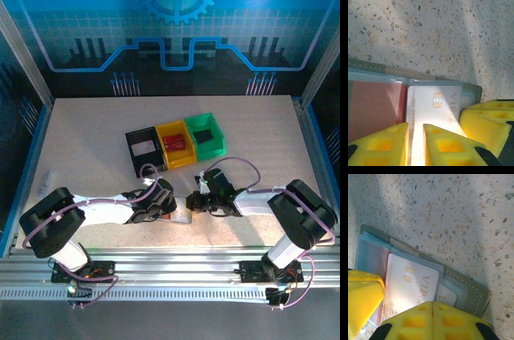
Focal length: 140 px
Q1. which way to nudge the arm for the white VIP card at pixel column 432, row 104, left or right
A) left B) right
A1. B) right

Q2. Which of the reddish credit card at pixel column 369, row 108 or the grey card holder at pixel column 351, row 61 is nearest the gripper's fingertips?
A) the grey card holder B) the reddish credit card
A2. B) the reddish credit card

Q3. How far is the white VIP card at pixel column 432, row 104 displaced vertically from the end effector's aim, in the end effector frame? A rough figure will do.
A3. Up 1 cm

